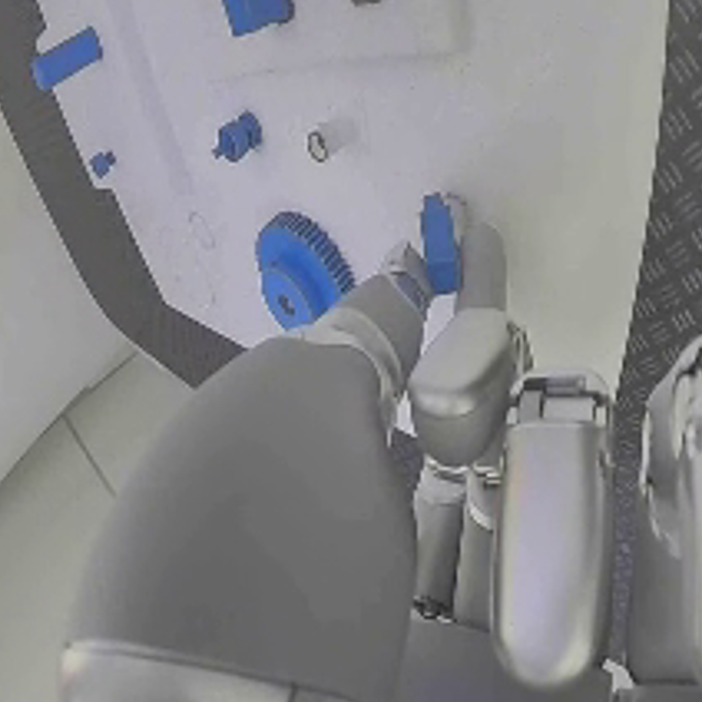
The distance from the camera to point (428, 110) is 12 centimeters.
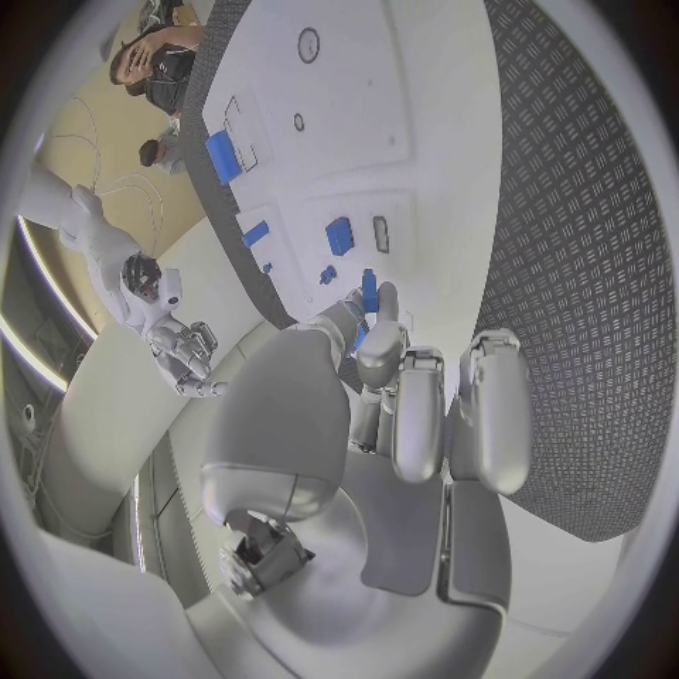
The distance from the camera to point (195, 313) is 111 centimeters.
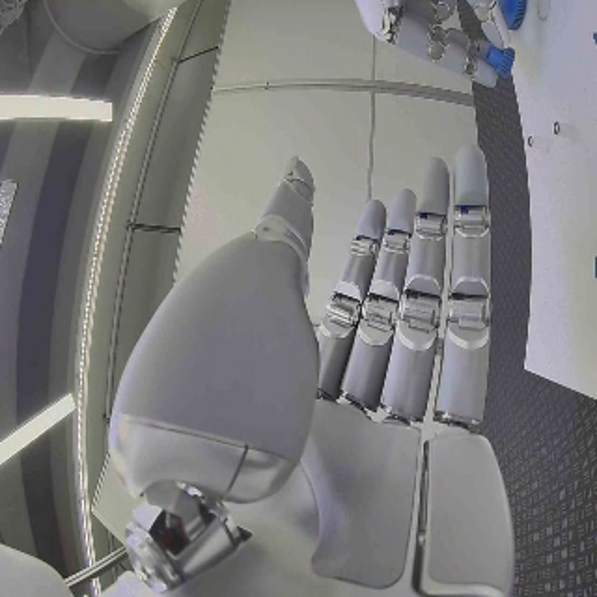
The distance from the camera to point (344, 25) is 77 centimeters.
